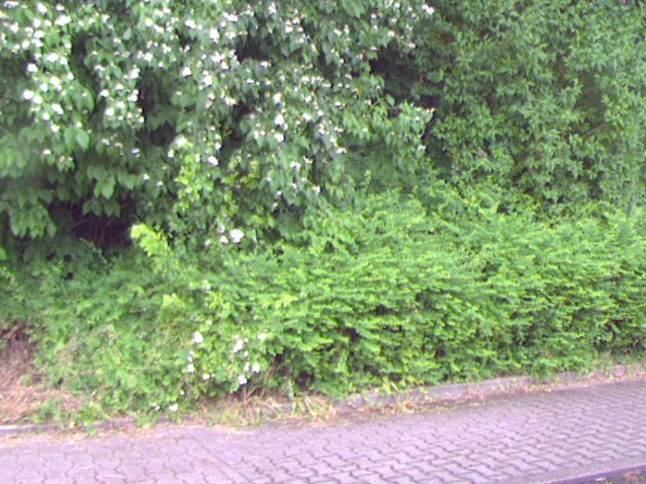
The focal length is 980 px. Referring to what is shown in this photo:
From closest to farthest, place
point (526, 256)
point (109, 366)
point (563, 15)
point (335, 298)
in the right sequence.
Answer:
1. point (109, 366)
2. point (335, 298)
3. point (526, 256)
4. point (563, 15)

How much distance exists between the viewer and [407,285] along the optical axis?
745 cm

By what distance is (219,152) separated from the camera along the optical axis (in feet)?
25.4

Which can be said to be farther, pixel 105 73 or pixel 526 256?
pixel 526 256

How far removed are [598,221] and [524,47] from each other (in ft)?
5.57

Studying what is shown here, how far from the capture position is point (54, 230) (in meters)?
7.11

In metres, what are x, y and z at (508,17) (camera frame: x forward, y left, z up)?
(10.52, -1.99, 2.31)

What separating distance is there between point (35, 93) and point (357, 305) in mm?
2759

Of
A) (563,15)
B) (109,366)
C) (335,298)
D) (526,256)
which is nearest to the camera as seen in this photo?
(109,366)

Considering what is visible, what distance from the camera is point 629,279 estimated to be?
28.2ft

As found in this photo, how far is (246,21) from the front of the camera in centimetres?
756

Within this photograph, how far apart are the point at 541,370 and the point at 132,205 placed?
11.9ft

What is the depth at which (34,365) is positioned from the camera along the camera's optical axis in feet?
22.2

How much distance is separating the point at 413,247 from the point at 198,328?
2.04m

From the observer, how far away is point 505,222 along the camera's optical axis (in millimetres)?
8600

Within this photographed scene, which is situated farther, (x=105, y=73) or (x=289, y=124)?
(x=289, y=124)

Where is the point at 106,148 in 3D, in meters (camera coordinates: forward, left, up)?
(6.80, 1.51, 0.63)

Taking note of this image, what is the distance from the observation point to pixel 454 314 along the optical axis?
7696 millimetres

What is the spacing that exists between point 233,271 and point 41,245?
1614 mm

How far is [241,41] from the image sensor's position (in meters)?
7.42

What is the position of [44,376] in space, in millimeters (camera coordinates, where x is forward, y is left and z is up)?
(6612, 1894, -881)

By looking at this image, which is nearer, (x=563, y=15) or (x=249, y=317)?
(x=249, y=317)

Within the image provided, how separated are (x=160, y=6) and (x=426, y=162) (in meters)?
3.72
